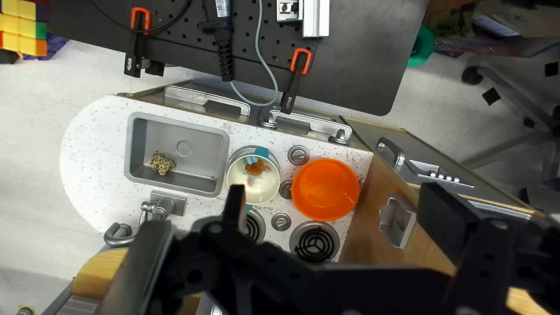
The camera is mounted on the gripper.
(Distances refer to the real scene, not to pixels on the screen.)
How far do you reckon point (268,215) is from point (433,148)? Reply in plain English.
Best guess: 567 mm.
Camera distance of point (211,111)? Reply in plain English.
Around 856 mm.
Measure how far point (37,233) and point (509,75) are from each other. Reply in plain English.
I get 2216 mm.
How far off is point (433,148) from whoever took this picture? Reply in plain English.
Roughly 1012 mm from the viewpoint.
